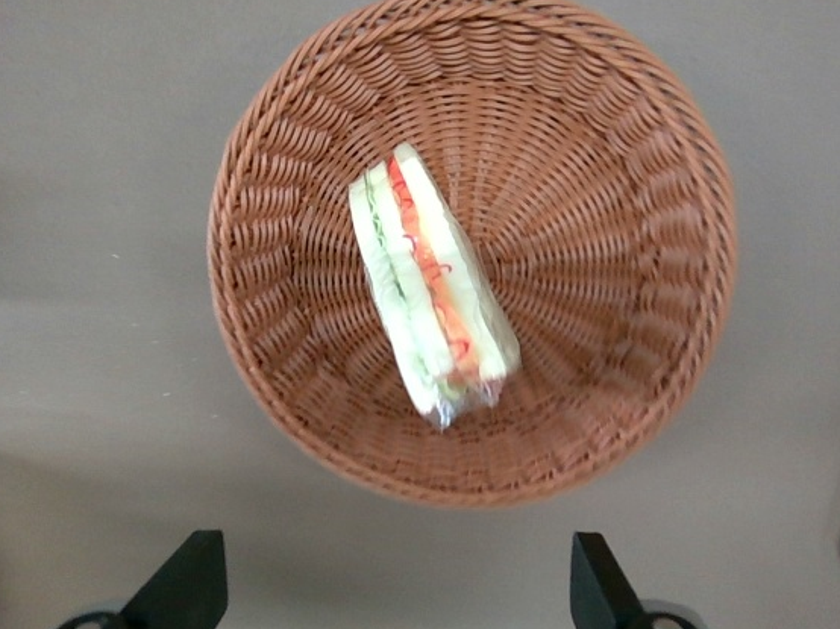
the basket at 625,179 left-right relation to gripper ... Right
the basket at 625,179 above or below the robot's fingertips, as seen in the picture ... Above
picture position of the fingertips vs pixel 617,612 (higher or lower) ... Higher
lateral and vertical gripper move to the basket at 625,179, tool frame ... 4.7 in to the right, 4.8 in up
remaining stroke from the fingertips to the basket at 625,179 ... 8.1 in
